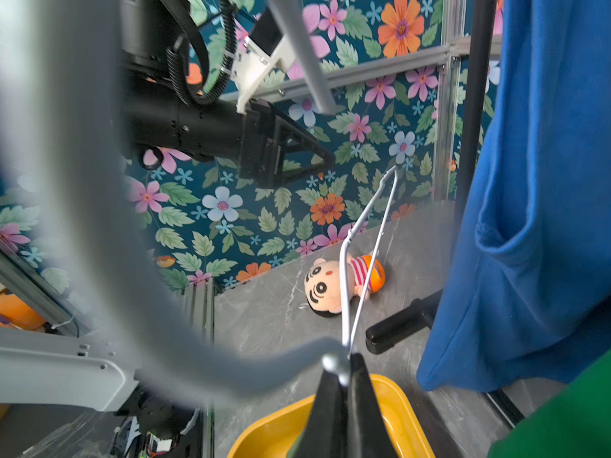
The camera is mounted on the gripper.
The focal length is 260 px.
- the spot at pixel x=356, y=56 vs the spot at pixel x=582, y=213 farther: the spot at pixel x=356, y=56
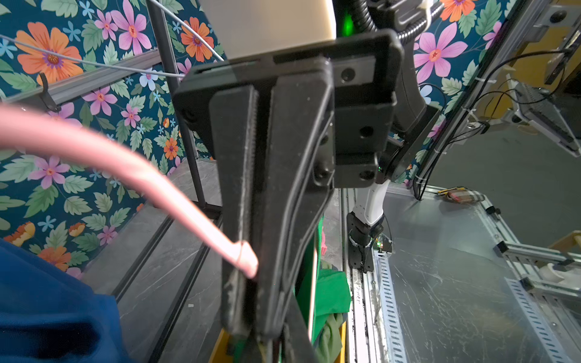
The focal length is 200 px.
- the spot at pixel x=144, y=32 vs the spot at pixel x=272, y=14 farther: the spot at pixel x=144, y=32
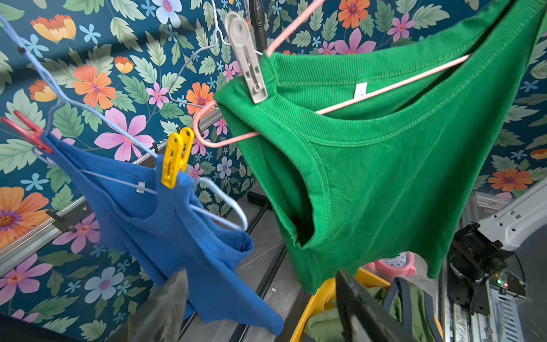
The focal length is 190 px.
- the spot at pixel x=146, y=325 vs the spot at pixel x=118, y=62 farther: the spot at pixel x=118, y=62
